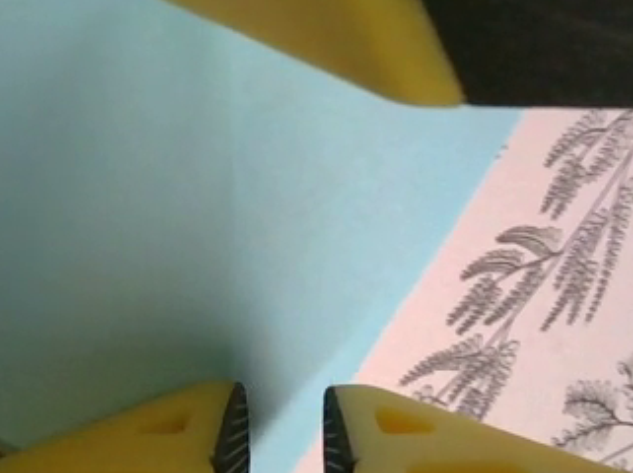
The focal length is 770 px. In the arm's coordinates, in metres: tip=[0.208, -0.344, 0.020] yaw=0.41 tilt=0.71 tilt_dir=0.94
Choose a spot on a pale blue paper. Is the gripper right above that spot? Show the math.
Pale blue paper: at (48, 196)
Where the gripper would land: (257, 400)
Offset right in the picture ≈ -0.026 m
Offset up in the picture ≈ 0.030 m
Picture right, in the arm's axes = (cos(yaw), sin(yaw)) = (cos(0.41), sin(0.41)) = (0.917, 0.399)
Picture up, in the arm's axes = (-sin(yaw), cos(yaw)) = (-0.399, 0.917)
Move = offset right × picture right + offset up × picture up = -0.026 × (0.917, 0.399) + 0.030 × (-0.399, 0.917) = (-0.036, 0.017) m
Target = tip + move = (0.208, -0.344) + (-0.036, 0.017) = (0.172, -0.327) m
Distance to move = √((-0.036)² + 0.017²) = 0.040 m
Lined up (within 0.02 m)? 0.040 ≥ 0.02, so no
